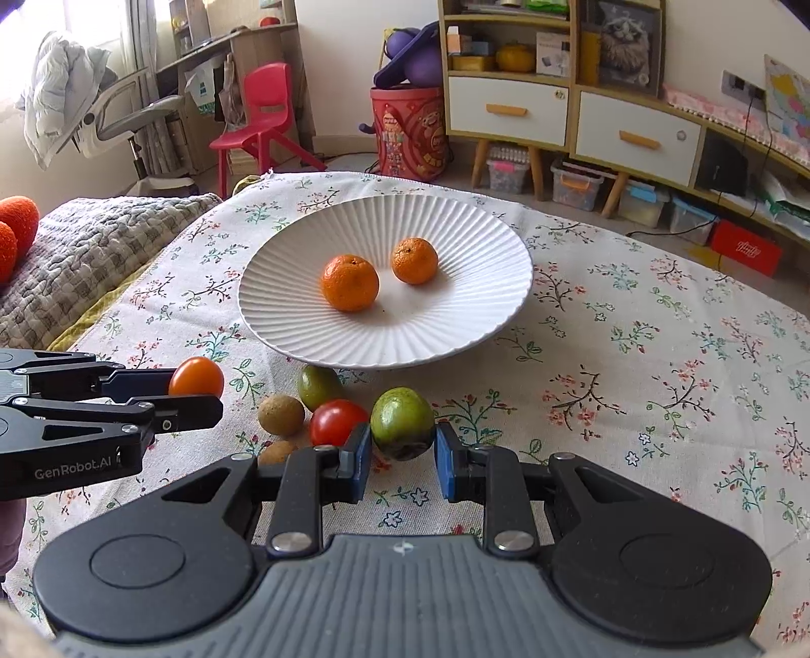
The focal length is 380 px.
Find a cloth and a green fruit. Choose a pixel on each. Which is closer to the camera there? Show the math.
Cloth: at (637, 359), depth ≈ 23.6 cm
Green fruit: at (400, 414), depth ≈ 13.7 cm
Depths: 13.7 < 23.6
Answer: green fruit
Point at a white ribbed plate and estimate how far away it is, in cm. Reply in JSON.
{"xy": [482, 284], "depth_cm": 26.1}
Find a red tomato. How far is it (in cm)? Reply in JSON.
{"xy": [198, 375], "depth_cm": 17.9}
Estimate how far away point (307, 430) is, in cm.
21.3
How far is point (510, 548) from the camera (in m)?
0.052
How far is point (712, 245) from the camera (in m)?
0.872
